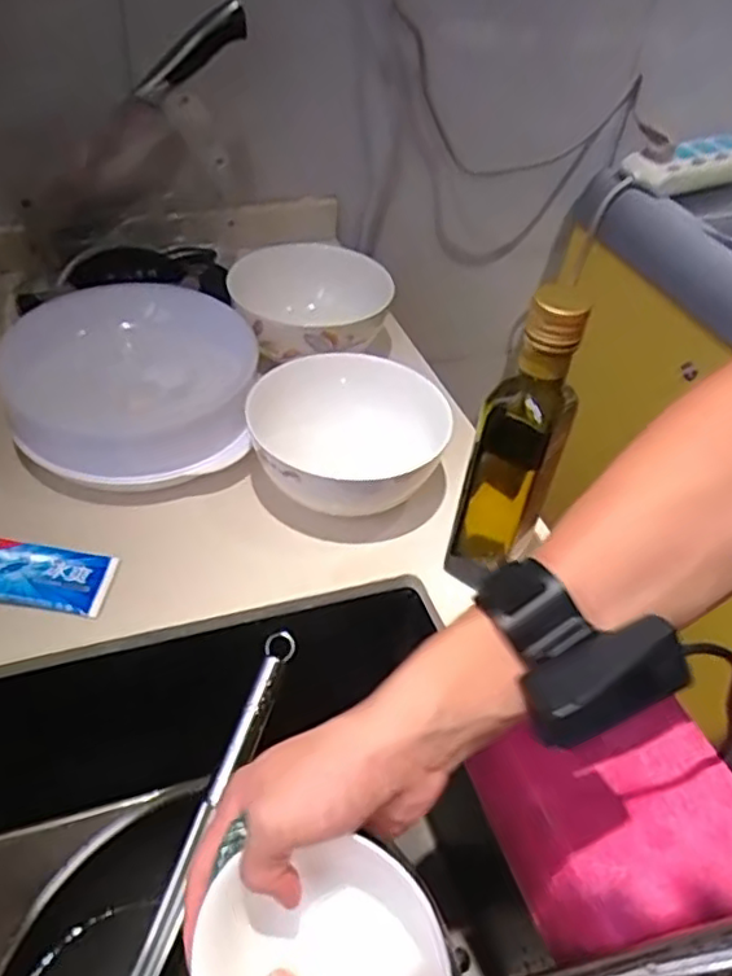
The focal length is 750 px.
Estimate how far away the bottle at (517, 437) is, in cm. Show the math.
Opposite edges: (572, 291), (464, 584)
Real span ~ 19.6 cm
Span in the image = sqrt((572 - 464)**2 + (584 - 291)**2) = 312 px
Distance from the camera = focal length * real span / span in the image = 750 * 19.6 / 312 = 47.1 cm
